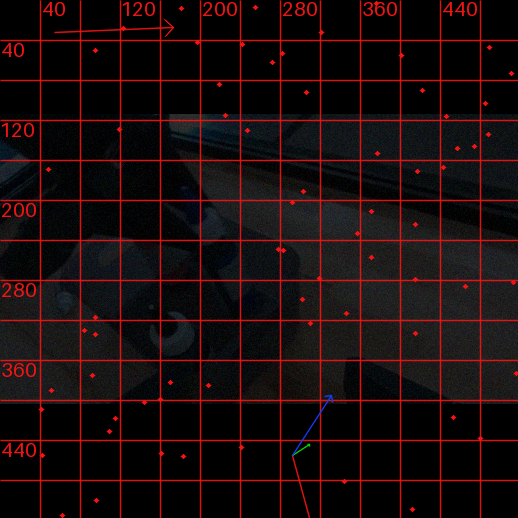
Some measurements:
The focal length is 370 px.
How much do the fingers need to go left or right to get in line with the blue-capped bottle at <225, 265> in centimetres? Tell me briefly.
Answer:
That's 2.4 cm left.
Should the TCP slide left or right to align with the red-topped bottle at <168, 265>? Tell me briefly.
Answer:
Left, as far as I can tell.
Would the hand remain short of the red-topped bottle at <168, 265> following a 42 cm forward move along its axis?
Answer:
no
